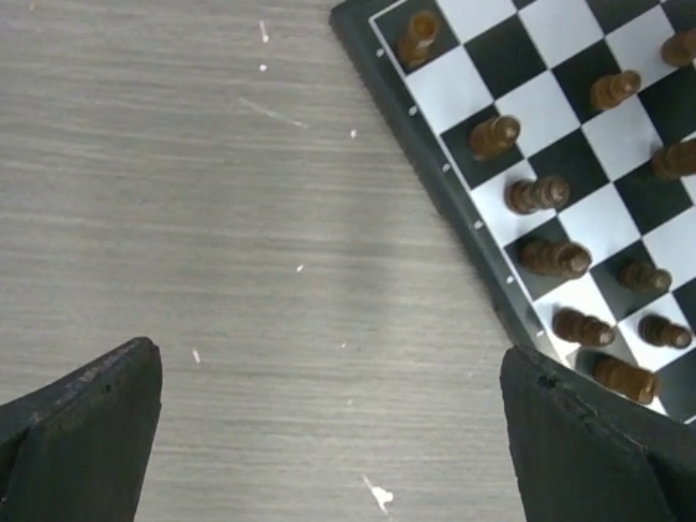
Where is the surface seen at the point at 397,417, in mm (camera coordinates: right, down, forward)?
(26, 81, 329)

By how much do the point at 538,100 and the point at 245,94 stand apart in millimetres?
144

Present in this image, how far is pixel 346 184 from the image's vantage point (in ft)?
1.060

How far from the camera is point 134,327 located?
320 millimetres

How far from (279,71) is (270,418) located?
177 mm

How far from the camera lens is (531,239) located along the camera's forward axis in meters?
0.312

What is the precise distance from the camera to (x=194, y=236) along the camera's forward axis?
32.0 centimetres

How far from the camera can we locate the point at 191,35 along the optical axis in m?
0.316

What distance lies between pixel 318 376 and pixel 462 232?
0.103 m

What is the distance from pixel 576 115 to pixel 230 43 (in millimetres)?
174

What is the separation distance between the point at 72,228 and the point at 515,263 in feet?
0.726

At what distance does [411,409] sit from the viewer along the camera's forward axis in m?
0.329

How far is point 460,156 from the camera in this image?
1.013ft

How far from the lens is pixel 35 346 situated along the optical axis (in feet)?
1.041

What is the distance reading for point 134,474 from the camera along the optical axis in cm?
12.7

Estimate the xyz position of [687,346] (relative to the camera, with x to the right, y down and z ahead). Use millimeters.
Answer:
(158, 40, 294)

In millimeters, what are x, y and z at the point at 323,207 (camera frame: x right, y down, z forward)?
(-13, -27, 323)

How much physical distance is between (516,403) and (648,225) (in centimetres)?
21.7
